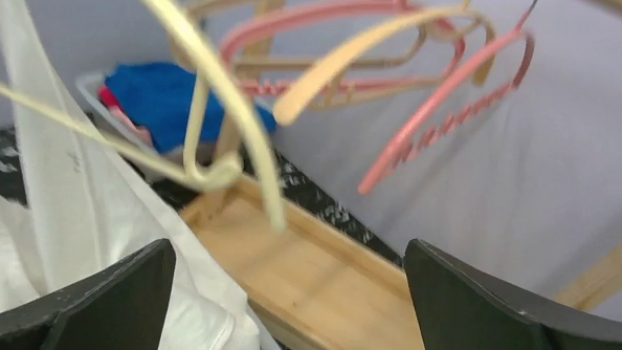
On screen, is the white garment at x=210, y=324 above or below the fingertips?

below

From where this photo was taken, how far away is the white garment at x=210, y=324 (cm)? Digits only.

39.6

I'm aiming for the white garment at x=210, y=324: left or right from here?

left

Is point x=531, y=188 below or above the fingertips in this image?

above

